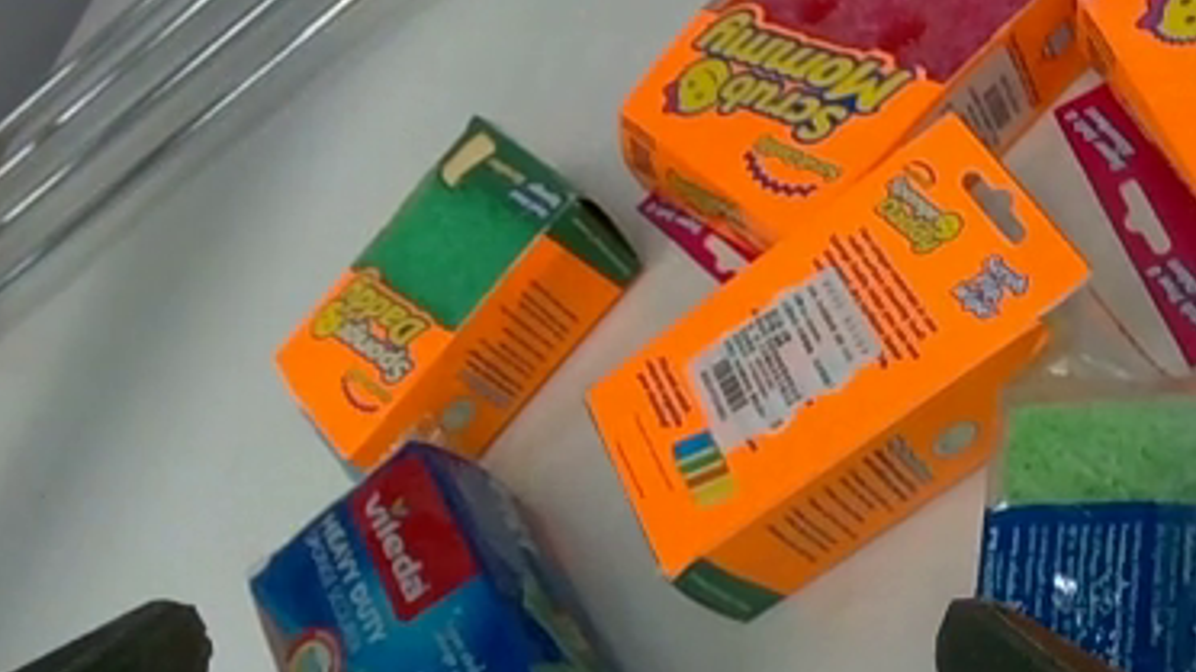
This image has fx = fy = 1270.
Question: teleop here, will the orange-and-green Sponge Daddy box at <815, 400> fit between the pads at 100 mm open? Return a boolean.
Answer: true

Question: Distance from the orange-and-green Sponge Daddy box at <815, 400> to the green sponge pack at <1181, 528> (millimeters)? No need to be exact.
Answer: 104

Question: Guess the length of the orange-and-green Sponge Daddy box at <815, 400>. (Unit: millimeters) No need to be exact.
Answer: 130

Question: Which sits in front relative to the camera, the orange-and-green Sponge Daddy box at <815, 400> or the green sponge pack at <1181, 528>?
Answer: green sponge pack

